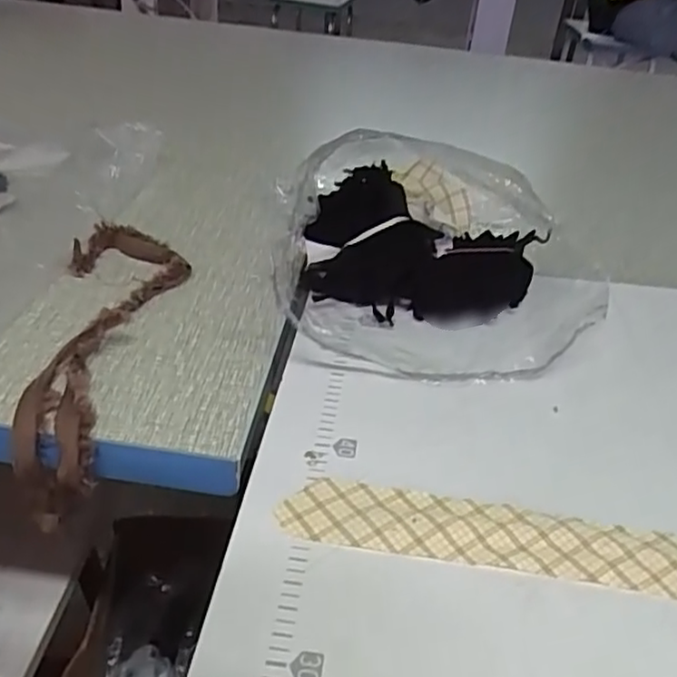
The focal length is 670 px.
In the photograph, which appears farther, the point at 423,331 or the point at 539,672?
the point at 423,331

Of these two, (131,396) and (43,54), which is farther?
(43,54)

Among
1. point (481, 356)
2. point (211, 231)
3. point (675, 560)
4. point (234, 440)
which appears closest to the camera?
point (675, 560)

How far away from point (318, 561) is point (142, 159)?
36.2 cm

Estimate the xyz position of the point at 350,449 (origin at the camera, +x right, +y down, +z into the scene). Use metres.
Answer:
(0.005, 0.049, 0.294)

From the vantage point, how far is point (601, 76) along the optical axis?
43.32 inches

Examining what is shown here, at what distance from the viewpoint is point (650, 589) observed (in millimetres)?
241

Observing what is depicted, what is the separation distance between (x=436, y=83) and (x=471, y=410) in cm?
72.1

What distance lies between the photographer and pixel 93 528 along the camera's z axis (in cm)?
69.8

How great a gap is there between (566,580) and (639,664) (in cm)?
3.5

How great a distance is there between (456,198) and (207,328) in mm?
171

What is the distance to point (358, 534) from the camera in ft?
0.836

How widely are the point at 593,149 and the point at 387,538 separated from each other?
1172 millimetres

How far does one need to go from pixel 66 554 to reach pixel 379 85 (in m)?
0.713

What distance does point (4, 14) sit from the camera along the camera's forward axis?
93.0 centimetres

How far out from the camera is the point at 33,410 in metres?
0.298

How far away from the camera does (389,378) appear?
331 millimetres

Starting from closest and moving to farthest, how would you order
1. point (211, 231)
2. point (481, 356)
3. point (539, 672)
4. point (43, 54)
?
point (539, 672) < point (481, 356) < point (211, 231) < point (43, 54)

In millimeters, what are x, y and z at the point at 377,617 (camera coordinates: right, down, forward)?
(14, 96, 230)

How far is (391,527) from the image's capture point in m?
0.257

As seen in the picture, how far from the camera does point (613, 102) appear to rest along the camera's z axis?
46.22 inches

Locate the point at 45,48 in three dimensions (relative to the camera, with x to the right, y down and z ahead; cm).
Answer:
(-42.2, -41.8, 96.6)

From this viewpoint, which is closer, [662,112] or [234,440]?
[234,440]
